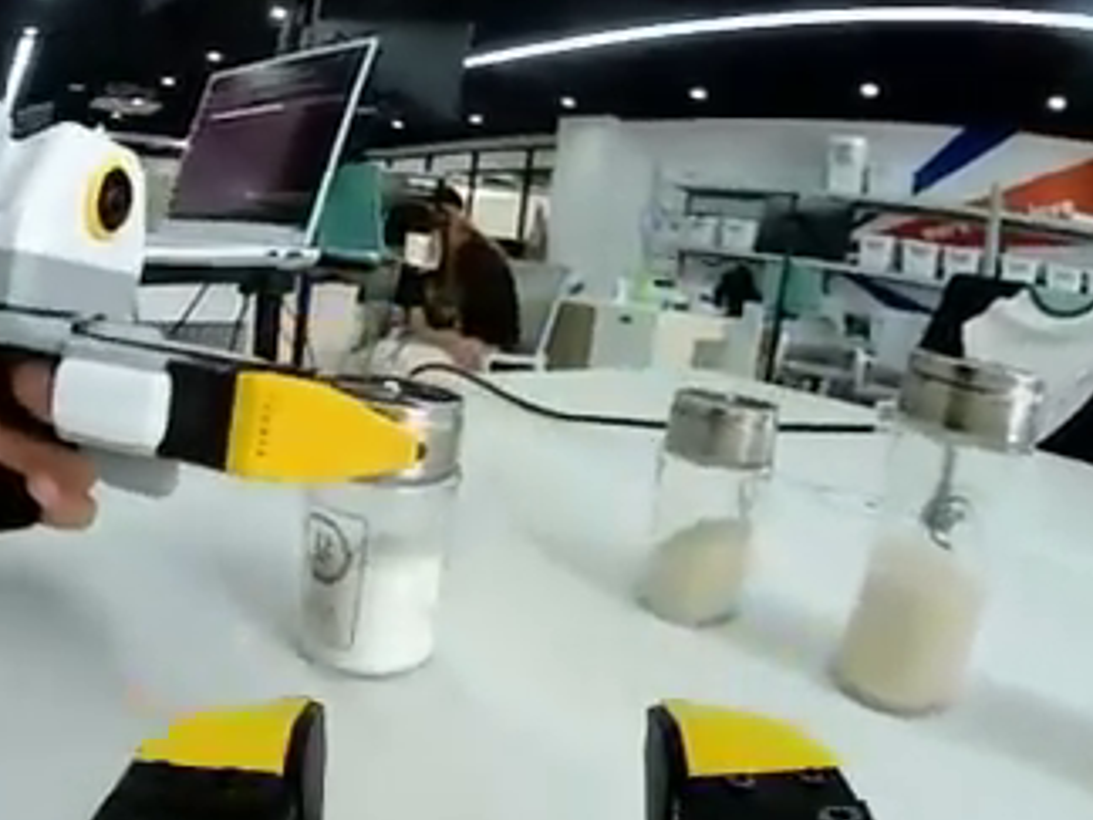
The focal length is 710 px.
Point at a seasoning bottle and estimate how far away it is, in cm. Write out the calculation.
Location: (376, 538)
Edges: (305, 516), (445, 536)
Span in pixels = sqrt((445 - 305)^2 + (536 - 516)^2) = 141 px
True span ≈ 4.1 cm
Distance = focal length * true span / span in pixels = 710 * 4.1 / 141 = 20.6 cm
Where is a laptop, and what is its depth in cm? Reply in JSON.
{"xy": [264, 150], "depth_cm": 77.2}
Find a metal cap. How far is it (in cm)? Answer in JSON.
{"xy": [976, 403], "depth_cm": 18.3}
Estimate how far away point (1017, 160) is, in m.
3.94
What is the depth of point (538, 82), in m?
5.76
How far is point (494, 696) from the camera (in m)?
0.21
